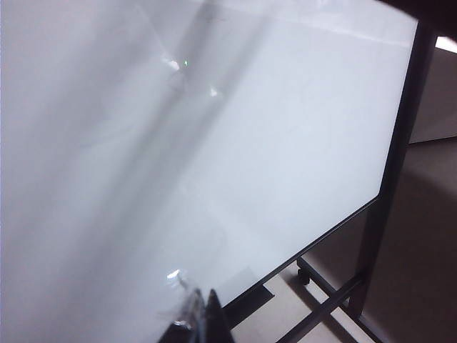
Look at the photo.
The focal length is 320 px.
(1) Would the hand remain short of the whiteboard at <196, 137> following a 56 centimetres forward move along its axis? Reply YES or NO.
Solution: NO
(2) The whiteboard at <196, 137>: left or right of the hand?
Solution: left
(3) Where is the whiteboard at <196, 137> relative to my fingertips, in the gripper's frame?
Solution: left by 3.2 centimetres, then down by 4.9 centimetres, then forward by 23.9 centimetres
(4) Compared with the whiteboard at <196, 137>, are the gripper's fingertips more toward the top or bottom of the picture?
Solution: bottom
